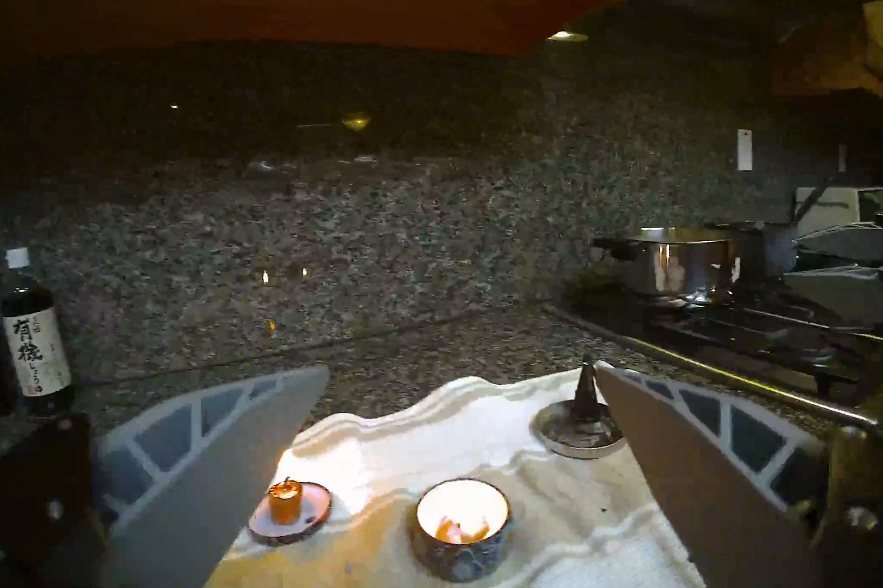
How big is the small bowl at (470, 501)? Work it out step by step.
True span ≈ 6.4 cm
Edges: (462, 478), (462, 582)
Apparent span = 582 - 478 = 104 px
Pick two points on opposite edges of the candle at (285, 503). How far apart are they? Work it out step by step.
True span ≈ 3.0 cm
Edges: (285, 480), (285, 524)
Apparent span = 524 - 480 = 44 px
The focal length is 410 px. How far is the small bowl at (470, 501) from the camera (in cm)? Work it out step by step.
Distance = focal length * true span / apparent span = 410 * 6.4 / 104 = 25.2 cm
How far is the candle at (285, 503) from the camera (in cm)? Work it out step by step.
Distance = focal length * true span / apparent span = 410 * 3.0 / 44 = 28.0 cm
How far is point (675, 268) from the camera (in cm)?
60.3
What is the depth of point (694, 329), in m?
0.52
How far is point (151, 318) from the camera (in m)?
0.53
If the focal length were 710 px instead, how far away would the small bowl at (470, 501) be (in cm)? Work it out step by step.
Distance = focal length * true span / apparent span = 710 * 6.4 / 104 = 43.7 cm
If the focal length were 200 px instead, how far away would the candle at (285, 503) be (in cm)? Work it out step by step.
Distance = focal length * true span / apparent span = 200 * 3.0 / 44 = 13.6 cm
